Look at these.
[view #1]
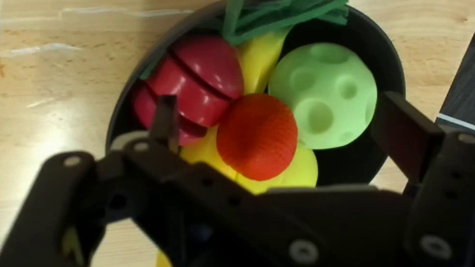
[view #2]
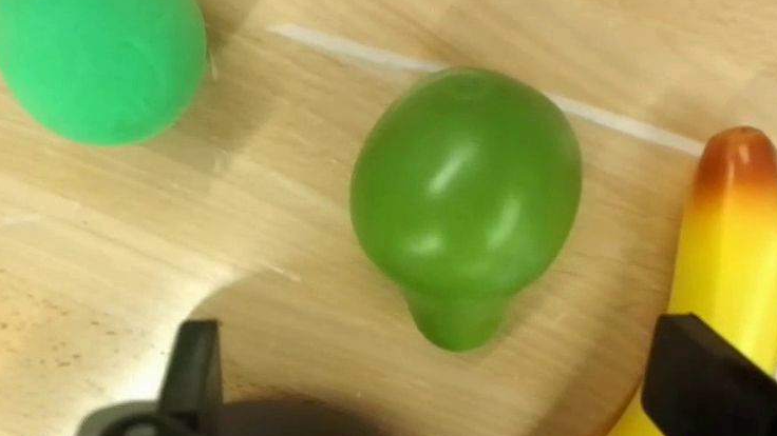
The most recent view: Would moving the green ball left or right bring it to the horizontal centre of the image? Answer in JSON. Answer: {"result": "right"}
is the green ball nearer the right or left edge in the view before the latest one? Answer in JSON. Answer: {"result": "right"}
